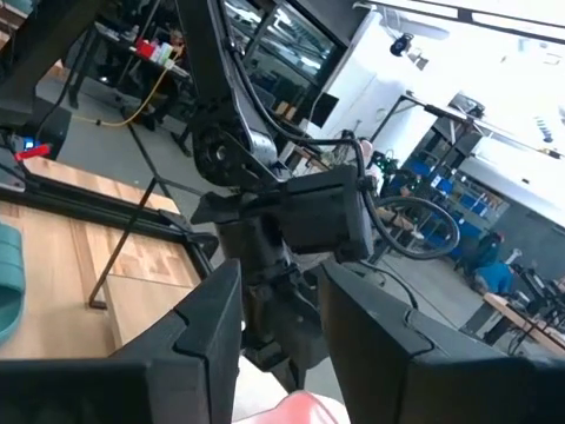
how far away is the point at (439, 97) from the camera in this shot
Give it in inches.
189.4 in.
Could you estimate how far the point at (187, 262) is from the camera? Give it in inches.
25.9 in.
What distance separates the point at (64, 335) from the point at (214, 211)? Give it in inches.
8.4 in.
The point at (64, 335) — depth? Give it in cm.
38.0 cm.
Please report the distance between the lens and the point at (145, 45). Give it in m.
3.723 m.
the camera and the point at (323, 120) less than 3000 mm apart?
No.
